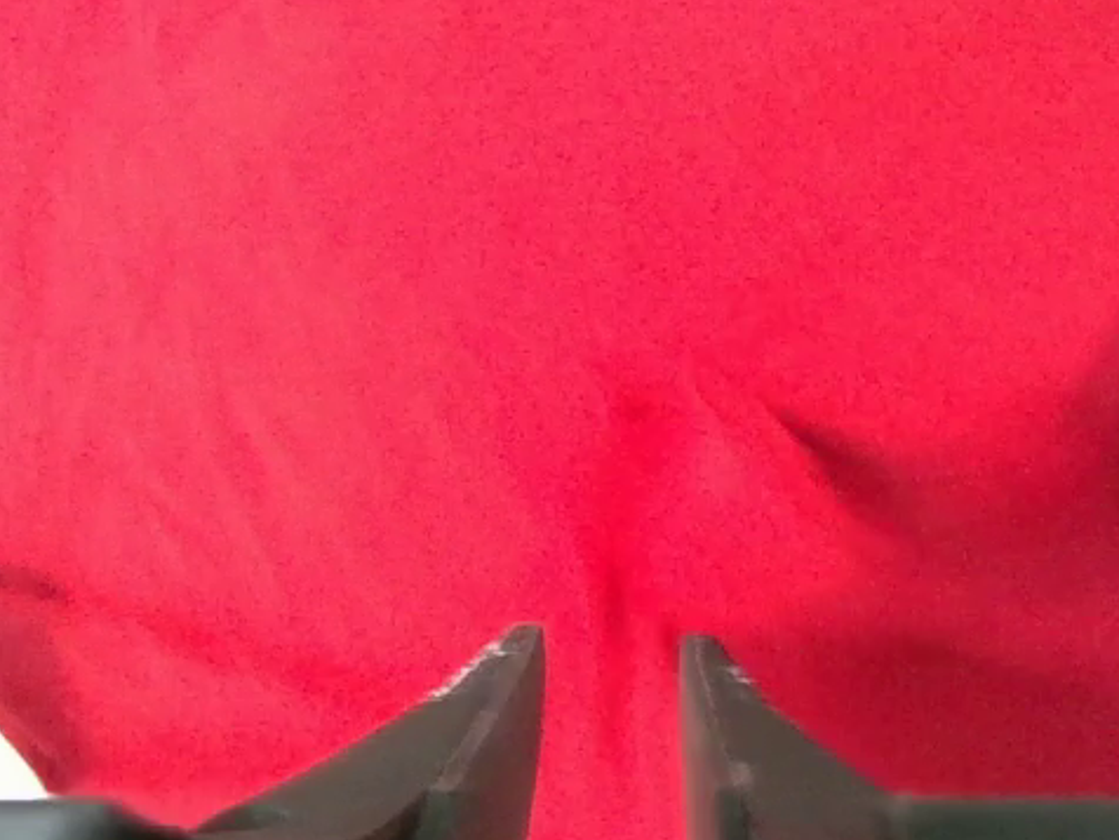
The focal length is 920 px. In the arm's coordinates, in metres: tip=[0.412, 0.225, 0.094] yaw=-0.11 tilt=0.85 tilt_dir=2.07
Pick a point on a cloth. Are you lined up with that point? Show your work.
Cloth: pixel (918, 340)
Where the gripper would land, going straight down: (796, 569)
Error right in the image ~ 0.025 m
Error up in the image ~ 0.051 m
Image right, in the arm's axes = (cos(yaw), sin(yaw)) = (cos(-0.11), sin(-0.11)) = (0.994, -0.110)
Image up, in the arm's axes = (-sin(yaw), cos(yaw)) = (0.110, 0.994)
Move = error right * image right + error up * image up = 0.025 * (0.994, -0.110) + 0.051 * (0.110, 0.994) = (0.030, 0.048) m
New position = tip + move = (0.412, 0.225) + (0.030, 0.048) = (0.442, 0.273) m
Distance to move = sqrt(0.030**2 + 0.048**2) = 0.057 m
Lined up (within 0.02 m)? 0.057 >= 0.02, so no
